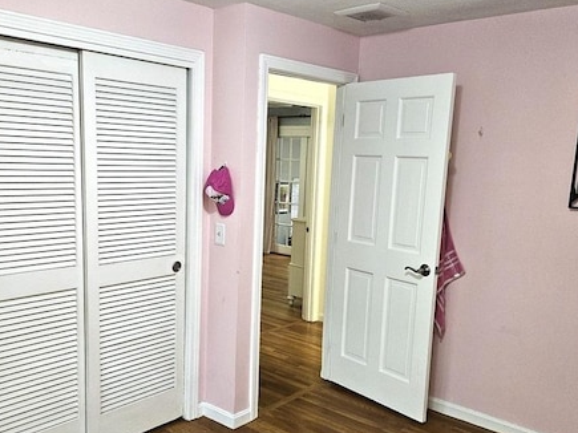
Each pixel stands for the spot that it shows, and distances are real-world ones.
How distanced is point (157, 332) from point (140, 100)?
1246 millimetres

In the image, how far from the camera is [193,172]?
10.2ft

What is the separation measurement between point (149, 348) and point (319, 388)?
1302 mm

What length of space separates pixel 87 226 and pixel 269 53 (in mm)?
1331

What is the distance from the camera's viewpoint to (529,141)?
10.1 ft

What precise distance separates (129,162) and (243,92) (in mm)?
703

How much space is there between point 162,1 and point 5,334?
5.78 feet

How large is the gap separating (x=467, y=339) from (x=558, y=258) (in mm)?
715

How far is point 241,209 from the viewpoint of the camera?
3.06 m

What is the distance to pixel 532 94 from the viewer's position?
306 centimetres

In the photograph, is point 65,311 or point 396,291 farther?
point 396,291

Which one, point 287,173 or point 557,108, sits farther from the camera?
point 287,173

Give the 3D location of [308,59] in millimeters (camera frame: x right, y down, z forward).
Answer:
(114, -917, 3342)

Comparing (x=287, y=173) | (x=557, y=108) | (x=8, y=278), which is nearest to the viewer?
(x=8, y=278)

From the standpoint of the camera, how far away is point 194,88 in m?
3.05

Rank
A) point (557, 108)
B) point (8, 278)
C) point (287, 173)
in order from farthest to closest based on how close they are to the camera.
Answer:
point (287, 173), point (557, 108), point (8, 278)

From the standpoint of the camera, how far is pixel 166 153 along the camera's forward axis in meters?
2.99

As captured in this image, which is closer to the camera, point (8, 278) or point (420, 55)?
point (8, 278)

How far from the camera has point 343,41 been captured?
360cm

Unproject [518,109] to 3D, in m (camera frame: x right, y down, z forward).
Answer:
(1.24, -0.57, 3.11)

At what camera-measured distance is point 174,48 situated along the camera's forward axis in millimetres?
2918

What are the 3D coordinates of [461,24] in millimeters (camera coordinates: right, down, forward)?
(980, -1087, 3293)

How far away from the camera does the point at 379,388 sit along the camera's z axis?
3.49m
